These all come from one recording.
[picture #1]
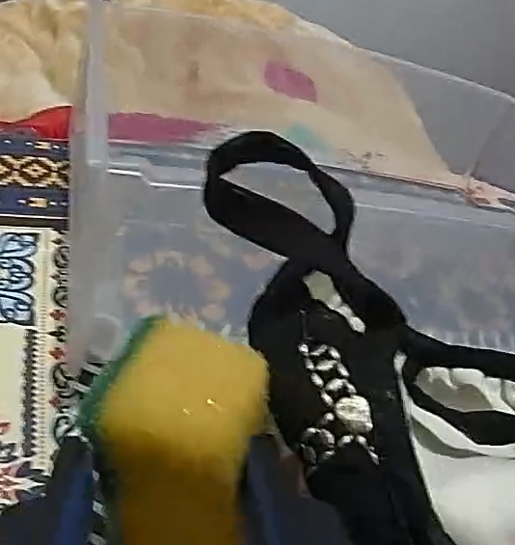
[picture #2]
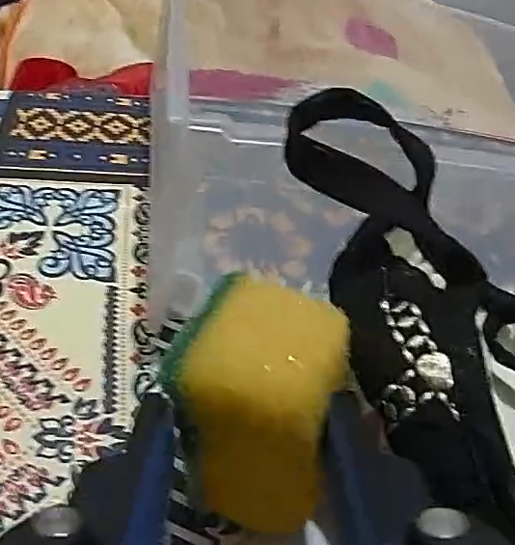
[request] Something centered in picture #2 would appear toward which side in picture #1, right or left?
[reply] left
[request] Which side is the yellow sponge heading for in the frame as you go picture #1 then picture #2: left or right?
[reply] right
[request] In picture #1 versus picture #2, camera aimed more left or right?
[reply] right
